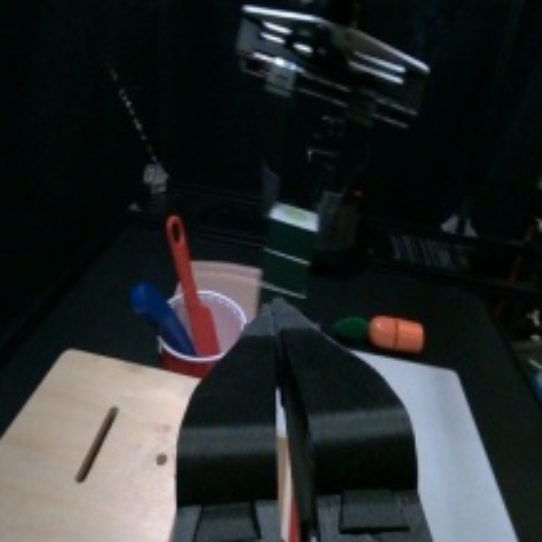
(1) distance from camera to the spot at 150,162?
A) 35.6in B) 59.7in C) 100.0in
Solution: A) 35.6in
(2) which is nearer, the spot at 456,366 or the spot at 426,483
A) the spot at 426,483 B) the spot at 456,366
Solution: A) the spot at 426,483
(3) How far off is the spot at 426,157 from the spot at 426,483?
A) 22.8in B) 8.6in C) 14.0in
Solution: A) 22.8in
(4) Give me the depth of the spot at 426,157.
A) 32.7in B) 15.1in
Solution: A) 32.7in
